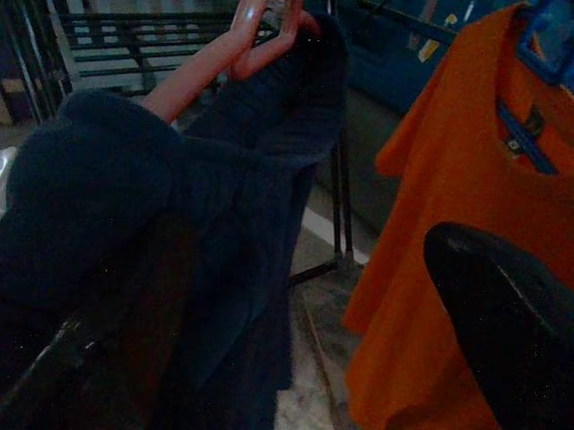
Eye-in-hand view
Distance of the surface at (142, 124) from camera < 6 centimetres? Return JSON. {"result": false}
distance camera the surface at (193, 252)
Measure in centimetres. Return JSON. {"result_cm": 8.7}
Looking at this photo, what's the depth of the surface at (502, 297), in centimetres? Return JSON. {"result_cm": 7.0}
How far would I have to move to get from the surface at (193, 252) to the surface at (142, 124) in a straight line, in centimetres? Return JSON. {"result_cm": 3.2}
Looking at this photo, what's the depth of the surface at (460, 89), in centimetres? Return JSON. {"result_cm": 35.4}
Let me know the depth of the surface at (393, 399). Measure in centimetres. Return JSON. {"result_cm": 47.0}
